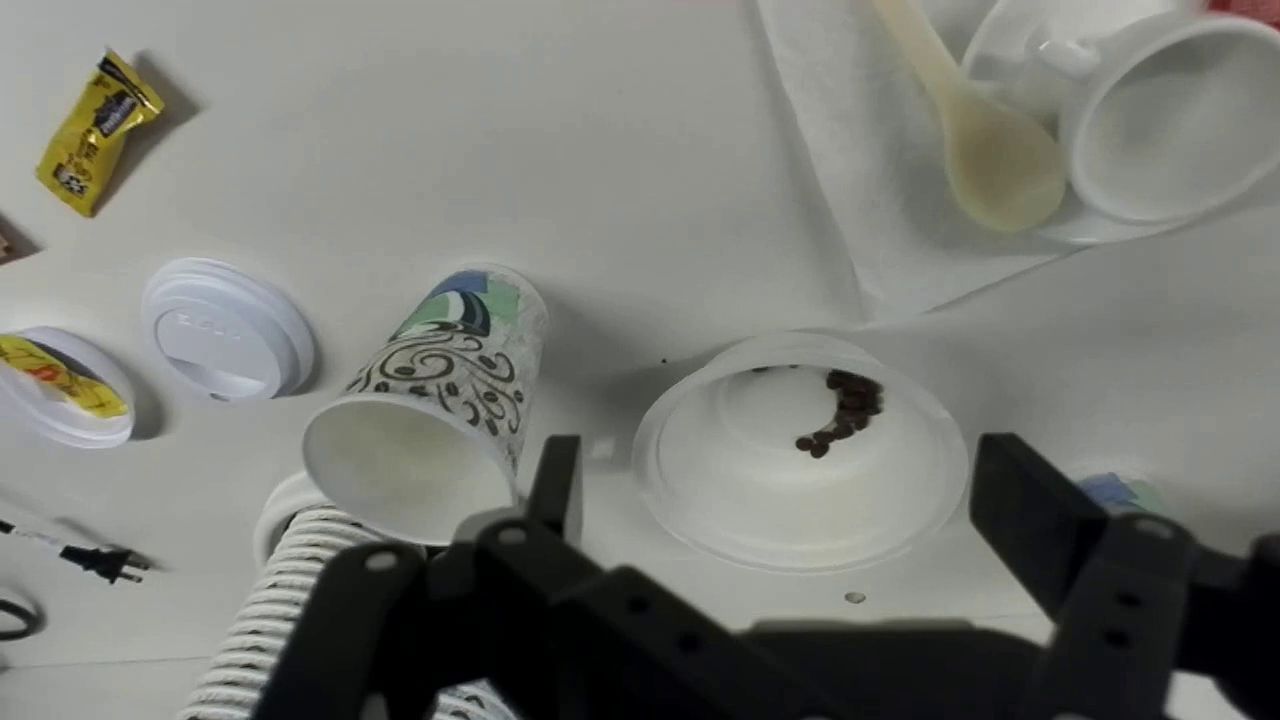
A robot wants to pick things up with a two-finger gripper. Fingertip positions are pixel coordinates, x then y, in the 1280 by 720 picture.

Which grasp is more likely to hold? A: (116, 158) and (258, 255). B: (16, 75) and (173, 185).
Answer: B

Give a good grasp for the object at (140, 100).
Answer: [[56, 87], [152, 165]]

